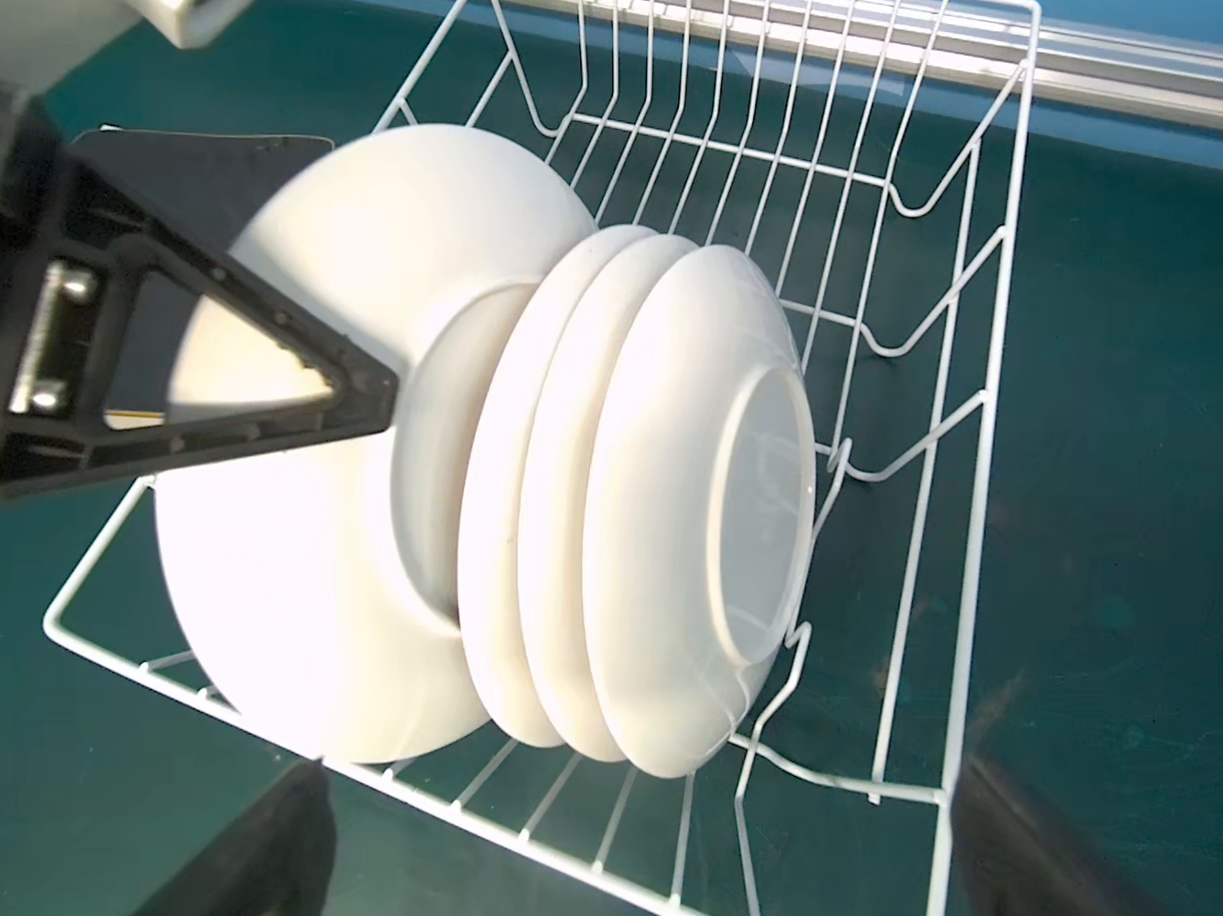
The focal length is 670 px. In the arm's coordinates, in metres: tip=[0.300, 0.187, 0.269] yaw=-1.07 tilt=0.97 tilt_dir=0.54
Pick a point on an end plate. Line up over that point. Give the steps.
End plate: pixel (304, 604)
Going straight down, the gripper lands at: (653, 796)
Offset right in the image ≈ -0.090 m
Offset up in the image ≈ 0.042 m
Image right, in the arm's axes = (cos(yaw), sin(yaw)) = (cos(-1.07), sin(-1.07)) = (0.480, -0.877)
Image up, in the arm's axes = (-sin(yaw), cos(yaw)) = (0.877, 0.480)
Move = offset right × image right + offset up × image up = -0.090 × (0.480, -0.877) + 0.042 × (0.877, 0.480) = (-0.006, 0.099) m
Goal = tip + move = (0.300, 0.187) + (-0.006, 0.099) = (0.294, 0.286) m
Distance to move = √((-0.006)² + 0.099²) = 0.099 m
Already lined up (within 0.02 m)? 0.099 ≥ 0.02, so no
